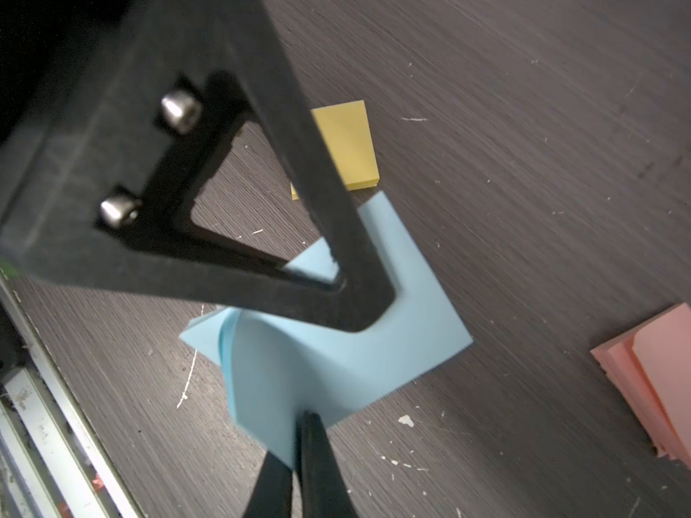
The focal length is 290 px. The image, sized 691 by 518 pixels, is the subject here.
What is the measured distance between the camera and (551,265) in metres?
0.256

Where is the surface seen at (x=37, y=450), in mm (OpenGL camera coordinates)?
(-253, -148, -202)

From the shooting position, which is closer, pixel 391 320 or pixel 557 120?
pixel 391 320

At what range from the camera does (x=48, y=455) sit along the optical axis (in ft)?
0.652

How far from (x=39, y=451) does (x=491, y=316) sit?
380mm

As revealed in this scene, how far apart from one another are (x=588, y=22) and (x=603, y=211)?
176mm

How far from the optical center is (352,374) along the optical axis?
0.288 ft

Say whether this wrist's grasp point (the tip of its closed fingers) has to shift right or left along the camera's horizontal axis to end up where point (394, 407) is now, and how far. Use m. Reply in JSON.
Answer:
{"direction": "right", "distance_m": 0.049}

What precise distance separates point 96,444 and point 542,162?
0.430 metres

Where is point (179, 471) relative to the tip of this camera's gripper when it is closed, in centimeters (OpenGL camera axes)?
(-11.4, -10.1, -11.1)

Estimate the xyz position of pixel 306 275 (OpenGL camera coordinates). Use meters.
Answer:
(-0.011, -0.004, -0.075)

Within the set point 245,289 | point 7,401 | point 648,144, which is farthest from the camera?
point 648,144

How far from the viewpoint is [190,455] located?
0.208m

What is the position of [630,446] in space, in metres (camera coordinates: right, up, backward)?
(0.194, -0.121, -0.231)

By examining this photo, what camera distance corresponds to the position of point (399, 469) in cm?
21.6

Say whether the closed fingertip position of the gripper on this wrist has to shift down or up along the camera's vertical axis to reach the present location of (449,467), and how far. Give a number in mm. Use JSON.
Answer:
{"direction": "down", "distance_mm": 88}

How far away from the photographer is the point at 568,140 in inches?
11.10

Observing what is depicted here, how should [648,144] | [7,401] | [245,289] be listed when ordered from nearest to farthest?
[245,289], [7,401], [648,144]

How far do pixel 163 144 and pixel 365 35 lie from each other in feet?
1.043

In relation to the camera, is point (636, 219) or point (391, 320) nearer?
point (391, 320)

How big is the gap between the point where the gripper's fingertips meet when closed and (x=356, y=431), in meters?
0.145

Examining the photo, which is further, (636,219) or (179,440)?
(636,219)

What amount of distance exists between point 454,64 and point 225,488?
0.394 metres

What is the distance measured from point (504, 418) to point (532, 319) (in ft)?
0.237

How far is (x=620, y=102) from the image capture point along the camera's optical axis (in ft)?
0.959

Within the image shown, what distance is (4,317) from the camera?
8.41 inches

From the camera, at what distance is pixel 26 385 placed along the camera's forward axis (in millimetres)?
207
